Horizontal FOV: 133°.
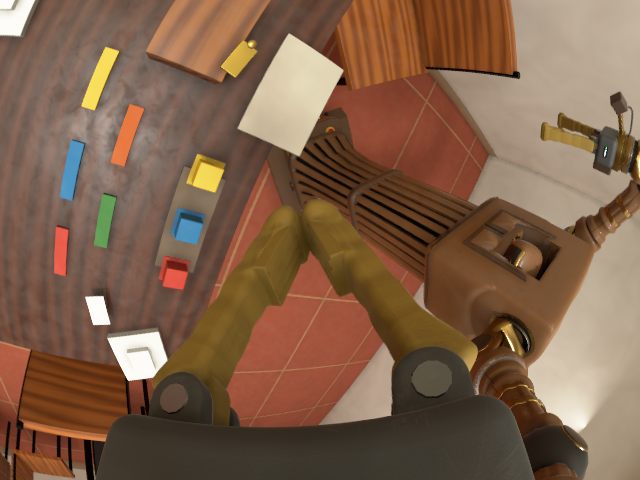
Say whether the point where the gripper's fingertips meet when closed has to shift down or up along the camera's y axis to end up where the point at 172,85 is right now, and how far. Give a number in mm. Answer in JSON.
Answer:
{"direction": "up", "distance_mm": 265}

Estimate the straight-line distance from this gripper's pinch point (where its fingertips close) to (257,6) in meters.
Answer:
0.435

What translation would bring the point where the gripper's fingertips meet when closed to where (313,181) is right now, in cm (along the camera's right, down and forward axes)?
(-1.9, -23.2, 97.0)

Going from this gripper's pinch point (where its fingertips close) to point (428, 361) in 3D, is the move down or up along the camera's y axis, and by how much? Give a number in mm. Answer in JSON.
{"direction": "down", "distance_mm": 34}

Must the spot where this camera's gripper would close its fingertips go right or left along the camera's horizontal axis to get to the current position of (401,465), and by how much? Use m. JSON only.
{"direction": "right", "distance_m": 0.019}

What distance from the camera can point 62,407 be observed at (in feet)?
1.510

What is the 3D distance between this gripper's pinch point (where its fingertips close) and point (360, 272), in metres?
0.054

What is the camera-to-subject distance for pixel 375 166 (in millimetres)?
1022

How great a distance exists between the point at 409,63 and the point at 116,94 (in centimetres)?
105.4

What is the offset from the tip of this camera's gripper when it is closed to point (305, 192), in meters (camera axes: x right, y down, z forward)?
(-0.059, -0.210, 1.110)

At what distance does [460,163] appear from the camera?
2.142 meters

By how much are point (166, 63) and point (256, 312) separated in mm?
466

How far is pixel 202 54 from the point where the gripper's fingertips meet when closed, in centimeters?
38.7

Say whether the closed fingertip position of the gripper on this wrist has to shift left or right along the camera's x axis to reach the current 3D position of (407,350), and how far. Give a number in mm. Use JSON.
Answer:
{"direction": "right", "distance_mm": 29}

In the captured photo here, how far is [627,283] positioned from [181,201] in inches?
108.40

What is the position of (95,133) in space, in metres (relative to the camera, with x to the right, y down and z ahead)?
(-0.394, -0.187, 0.345)

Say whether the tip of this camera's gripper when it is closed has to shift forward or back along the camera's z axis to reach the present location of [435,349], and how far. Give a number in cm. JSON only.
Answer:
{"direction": "back", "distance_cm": 7.9}

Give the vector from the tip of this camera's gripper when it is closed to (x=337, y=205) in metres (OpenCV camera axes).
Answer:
(0.073, -0.123, 0.892)

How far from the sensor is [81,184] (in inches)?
14.41

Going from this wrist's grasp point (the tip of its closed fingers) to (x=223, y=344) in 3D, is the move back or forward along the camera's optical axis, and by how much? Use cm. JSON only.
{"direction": "back", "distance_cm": 5.6}
